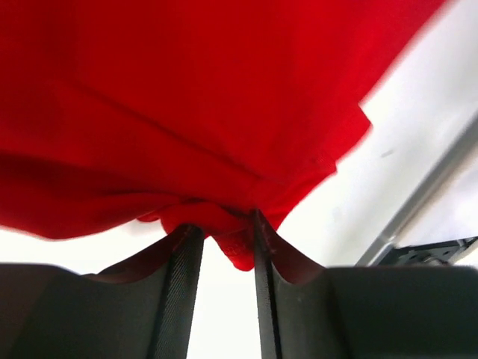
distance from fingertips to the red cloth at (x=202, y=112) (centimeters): 6
